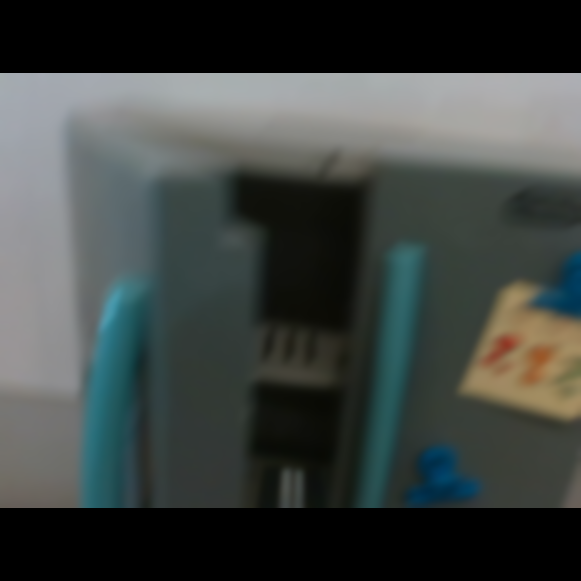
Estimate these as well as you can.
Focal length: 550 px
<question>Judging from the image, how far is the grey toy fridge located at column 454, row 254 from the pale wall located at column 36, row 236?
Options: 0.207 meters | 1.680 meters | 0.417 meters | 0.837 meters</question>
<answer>0.417 meters</answer>
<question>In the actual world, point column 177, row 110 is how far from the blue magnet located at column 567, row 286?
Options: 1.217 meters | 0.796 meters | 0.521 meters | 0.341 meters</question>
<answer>0.341 meters</answer>
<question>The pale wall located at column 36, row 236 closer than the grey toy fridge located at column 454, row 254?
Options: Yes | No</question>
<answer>No</answer>
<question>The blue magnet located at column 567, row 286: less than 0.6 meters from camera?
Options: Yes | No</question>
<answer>Yes</answer>
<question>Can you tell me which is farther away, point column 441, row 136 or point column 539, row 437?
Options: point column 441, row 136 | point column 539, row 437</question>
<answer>point column 441, row 136</answer>
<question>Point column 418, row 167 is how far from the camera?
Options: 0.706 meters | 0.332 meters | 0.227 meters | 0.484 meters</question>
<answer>0.227 meters</answer>
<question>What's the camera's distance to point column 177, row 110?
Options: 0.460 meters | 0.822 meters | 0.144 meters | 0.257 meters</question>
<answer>0.460 meters</answer>
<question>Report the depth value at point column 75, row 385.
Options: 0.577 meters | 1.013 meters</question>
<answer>0.577 meters</answer>
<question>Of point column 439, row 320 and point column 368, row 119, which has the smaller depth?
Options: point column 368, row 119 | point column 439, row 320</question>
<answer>point column 439, row 320</answer>
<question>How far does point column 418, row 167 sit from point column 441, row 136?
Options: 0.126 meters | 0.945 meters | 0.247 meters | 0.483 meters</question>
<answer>0.247 meters</answer>
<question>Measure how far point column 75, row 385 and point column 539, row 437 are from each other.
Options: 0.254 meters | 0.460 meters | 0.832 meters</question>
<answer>0.460 meters</answer>
